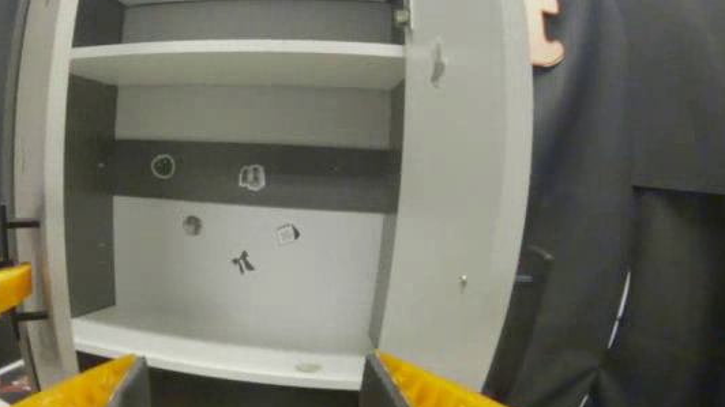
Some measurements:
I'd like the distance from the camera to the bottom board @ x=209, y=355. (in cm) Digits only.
56.7
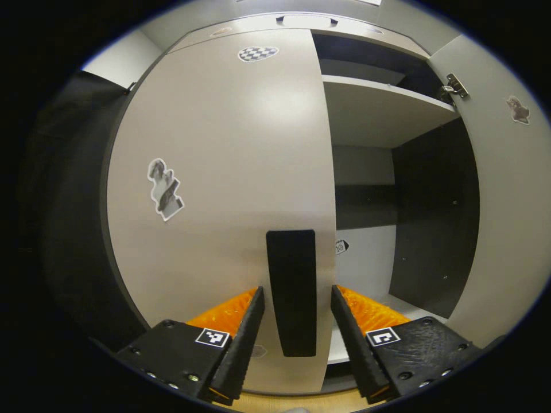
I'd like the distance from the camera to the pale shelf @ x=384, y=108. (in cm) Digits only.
21.1
